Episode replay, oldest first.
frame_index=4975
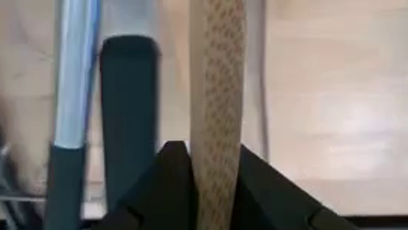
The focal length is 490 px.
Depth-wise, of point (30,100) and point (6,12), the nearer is point (6,12).
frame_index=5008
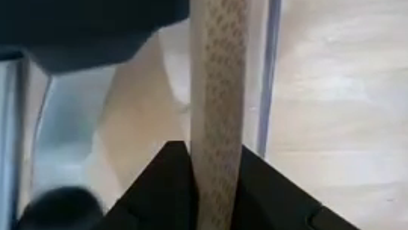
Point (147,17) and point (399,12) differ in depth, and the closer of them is point (147,17).
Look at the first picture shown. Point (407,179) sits 38.3 cm from the camera.
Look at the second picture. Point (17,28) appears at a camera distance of 9.8 cm.
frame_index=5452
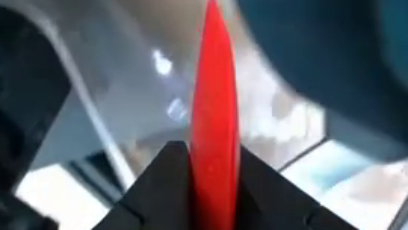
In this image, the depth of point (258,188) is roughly 8.3 cm.
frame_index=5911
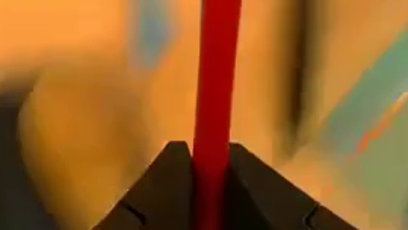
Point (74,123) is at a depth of 33.4 cm.
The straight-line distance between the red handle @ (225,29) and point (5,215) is 29.5 cm.
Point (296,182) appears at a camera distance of 37.6 cm.
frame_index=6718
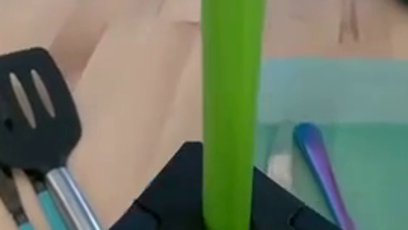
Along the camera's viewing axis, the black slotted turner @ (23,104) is 41.2 cm out.
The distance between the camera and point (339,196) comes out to 39.0 cm.
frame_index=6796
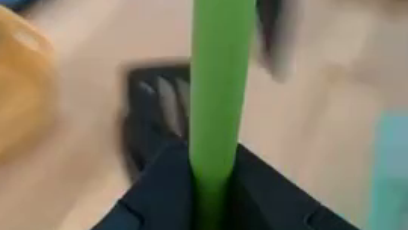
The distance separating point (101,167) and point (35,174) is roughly 6.1 cm.
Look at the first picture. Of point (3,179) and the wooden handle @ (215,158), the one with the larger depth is point (3,179).
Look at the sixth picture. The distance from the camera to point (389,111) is 49.1 cm.
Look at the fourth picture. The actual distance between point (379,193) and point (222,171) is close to 32.7 cm.
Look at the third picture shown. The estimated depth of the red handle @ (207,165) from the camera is 8.8 cm.
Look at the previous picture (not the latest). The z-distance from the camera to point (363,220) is 38.3 cm.
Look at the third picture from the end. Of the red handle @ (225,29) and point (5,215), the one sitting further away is point (5,215).
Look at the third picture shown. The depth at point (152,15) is 20.8 cm.
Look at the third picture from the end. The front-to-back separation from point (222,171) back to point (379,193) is 29.7 cm.
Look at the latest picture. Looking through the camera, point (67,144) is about 45.9 cm away.
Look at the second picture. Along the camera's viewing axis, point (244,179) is 8.7 cm out.
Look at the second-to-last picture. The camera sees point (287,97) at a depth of 41.3 cm.
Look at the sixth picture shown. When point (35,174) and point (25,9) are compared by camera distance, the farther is point (25,9).
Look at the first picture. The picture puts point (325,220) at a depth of 7.3 cm.
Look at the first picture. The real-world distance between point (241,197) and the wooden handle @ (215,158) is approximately 0.8 cm.
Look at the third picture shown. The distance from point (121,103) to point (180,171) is 12.8 cm.
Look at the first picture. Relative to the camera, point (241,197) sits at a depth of 8.3 cm.
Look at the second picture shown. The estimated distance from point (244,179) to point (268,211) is 1.3 cm.
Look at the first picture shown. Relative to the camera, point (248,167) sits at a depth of 9.2 cm.
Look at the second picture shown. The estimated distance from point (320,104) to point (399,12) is 6.0 cm.
